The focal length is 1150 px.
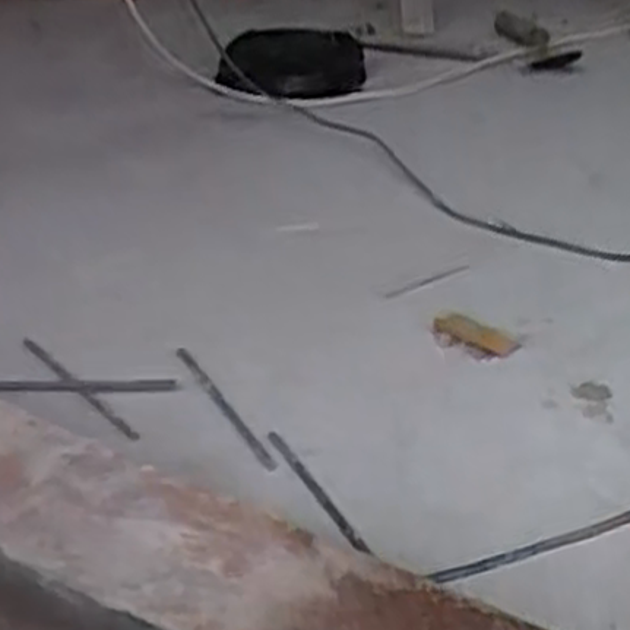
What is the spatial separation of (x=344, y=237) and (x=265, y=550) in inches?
21.76

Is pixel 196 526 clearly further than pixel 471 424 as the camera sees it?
No

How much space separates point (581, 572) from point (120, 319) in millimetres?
782

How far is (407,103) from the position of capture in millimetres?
1553

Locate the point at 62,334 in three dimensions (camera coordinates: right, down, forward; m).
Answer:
(-0.317, 0.026, 1.493)

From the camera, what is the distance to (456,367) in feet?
3.473

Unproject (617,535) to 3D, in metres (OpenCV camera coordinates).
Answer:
(0.223, 0.163, 0.828)

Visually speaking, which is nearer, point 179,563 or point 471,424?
point 179,563

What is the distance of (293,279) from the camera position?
125.2 cm

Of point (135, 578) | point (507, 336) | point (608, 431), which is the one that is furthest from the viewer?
point (507, 336)

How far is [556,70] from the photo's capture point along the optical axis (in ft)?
5.472

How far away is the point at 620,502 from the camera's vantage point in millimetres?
877

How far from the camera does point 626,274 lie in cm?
115.1

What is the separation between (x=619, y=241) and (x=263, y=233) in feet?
1.276

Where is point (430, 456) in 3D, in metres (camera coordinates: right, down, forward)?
(0.098, 0.120, 0.968)

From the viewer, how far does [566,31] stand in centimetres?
181.6

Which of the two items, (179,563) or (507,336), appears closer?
(179,563)

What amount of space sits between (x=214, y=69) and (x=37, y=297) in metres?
0.378

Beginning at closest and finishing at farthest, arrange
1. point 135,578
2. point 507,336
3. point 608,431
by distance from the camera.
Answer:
point 135,578 < point 608,431 < point 507,336

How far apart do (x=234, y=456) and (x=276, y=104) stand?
28.39 inches

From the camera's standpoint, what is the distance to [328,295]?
1206 mm

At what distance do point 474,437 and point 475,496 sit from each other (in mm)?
65

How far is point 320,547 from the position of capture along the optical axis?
2.341ft
